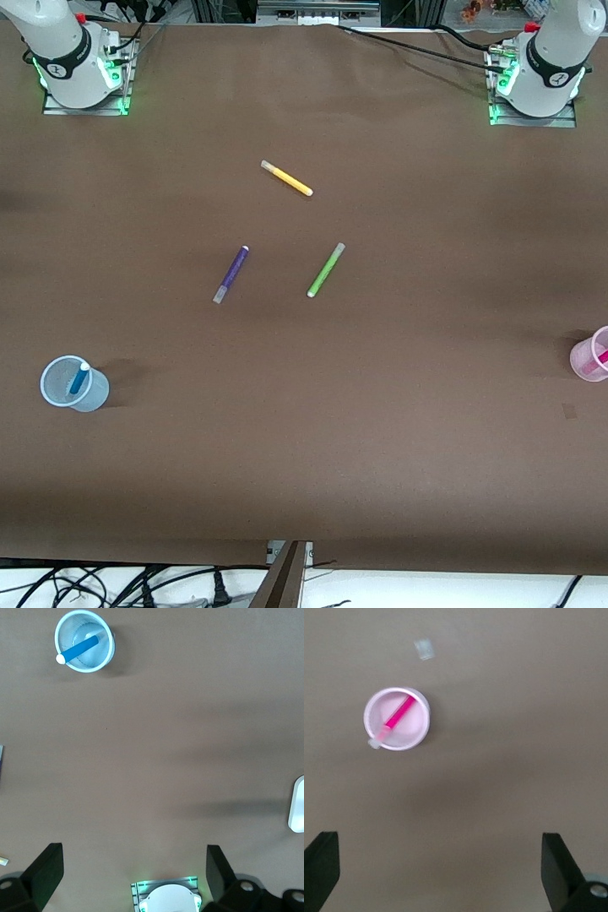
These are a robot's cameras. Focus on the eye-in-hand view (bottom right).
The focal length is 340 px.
Do I correct left or right to get aligned with the pink marker seen at (396, 715)?
Answer:
left
In the camera on the hand, the pink marker seen at (396, 715) is how much up or down from the gripper center line? In cm, please. Round it. Write numbers in words.
Answer:
up: two centimetres
Measured only along the gripper's pointing direction, how far away from the fingertips is the pink marker seen at (396, 715)? In cm, please. Round it. Write numbers in words.
Answer:
thirty-nine centimetres
